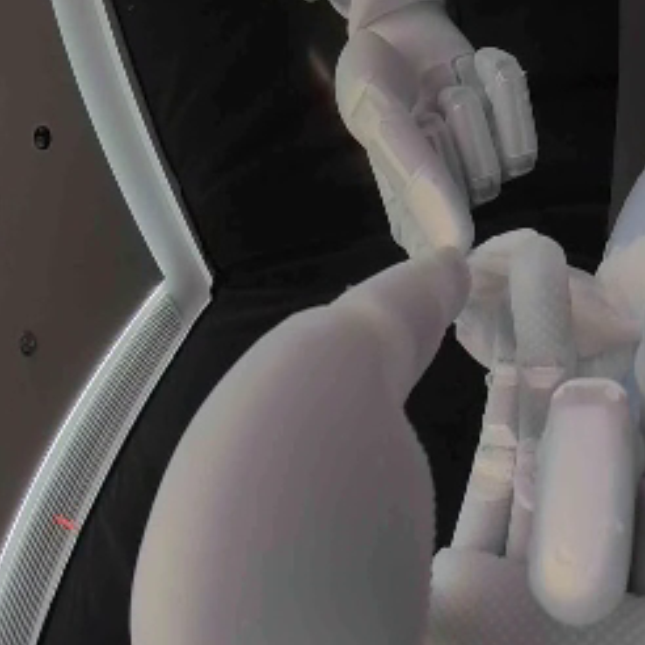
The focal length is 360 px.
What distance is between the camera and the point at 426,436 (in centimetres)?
75.1

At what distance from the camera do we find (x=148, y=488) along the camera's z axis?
1066 millimetres

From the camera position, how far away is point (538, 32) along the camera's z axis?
690mm

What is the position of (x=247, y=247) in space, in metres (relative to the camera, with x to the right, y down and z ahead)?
(-0.326, -0.256, 1.553)

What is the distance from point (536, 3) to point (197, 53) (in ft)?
3.64

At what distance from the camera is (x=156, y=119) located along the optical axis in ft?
4.74

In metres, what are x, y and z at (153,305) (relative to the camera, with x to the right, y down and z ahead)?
(-0.715, -0.071, 1.467)

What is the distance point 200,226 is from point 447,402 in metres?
1.30

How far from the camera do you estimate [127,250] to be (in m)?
1.38

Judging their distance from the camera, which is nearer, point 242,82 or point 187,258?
point 242,82

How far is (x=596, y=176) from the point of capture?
0.77 m

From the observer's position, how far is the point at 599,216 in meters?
0.79

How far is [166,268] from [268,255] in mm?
455

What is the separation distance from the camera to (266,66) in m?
1.11

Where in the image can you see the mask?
[599, 315]

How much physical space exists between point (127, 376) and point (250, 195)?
730mm
